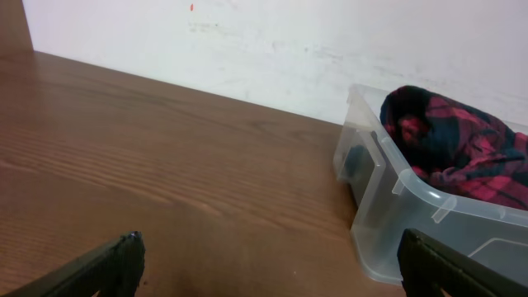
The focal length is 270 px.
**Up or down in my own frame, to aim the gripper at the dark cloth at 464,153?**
In the gripper's own frame, pointing straight at the dark cloth at 464,153 requires the gripper to move down.

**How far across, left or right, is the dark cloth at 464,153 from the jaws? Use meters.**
Roughly 0.177 meters right for the dark cloth at 464,153.

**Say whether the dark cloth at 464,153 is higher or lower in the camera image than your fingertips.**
The dark cloth at 464,153 is higher in the camera image.

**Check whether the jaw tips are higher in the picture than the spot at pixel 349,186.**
No.

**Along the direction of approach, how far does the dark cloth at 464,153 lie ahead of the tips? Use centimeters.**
Approx. 13.9 centimeters.

